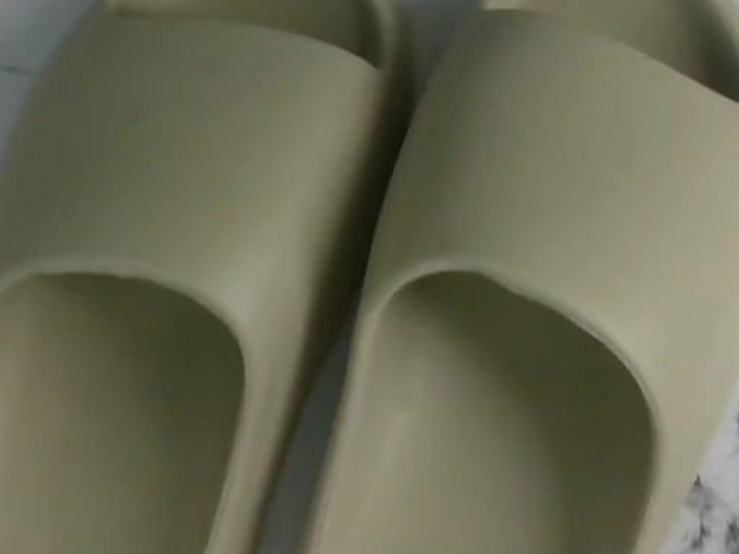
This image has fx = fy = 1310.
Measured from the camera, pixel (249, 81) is 34.3 cm away.
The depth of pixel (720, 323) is 34.2 cm.
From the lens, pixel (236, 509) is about 35.3 cm away.
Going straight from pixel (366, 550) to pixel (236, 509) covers 3.9 cm.
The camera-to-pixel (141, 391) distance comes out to 38.0 cm.
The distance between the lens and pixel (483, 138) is 32.4 cm.
